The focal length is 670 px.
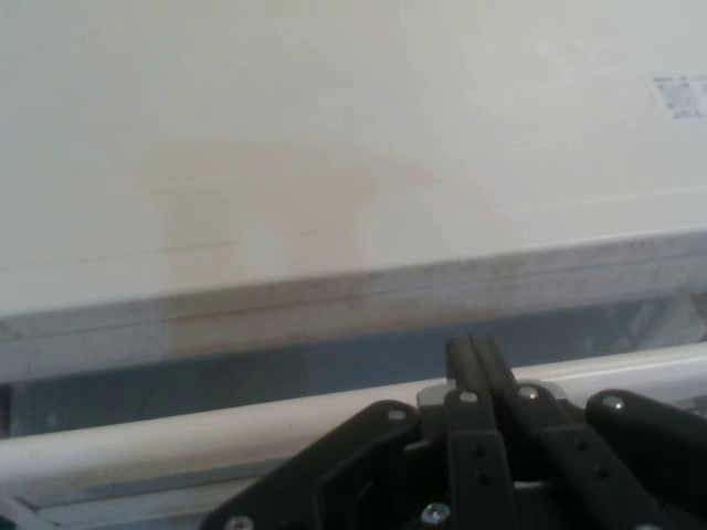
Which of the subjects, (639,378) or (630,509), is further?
(639,378)

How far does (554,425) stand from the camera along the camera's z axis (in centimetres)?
12.4

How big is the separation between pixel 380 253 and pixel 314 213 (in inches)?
1.25

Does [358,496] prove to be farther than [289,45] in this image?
No

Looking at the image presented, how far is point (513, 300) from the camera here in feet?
0.919

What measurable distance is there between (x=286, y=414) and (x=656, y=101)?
212mm

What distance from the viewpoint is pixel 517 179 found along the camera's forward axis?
0.274 metres

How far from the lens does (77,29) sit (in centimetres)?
32.2

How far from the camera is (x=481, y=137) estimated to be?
0.287m

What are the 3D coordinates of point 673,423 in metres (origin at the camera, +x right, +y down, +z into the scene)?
(0.060, 0.030, 0.127)

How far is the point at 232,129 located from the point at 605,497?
0.751 feet

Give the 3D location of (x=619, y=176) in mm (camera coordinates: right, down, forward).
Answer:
(108, -36, 275)

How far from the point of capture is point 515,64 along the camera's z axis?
31.2 cm

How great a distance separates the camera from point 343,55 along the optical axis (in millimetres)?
315

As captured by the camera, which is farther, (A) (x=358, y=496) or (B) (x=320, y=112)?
(B) (x=320, y=112)

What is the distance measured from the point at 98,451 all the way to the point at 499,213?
6.69 inches

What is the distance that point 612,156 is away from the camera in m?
0.281
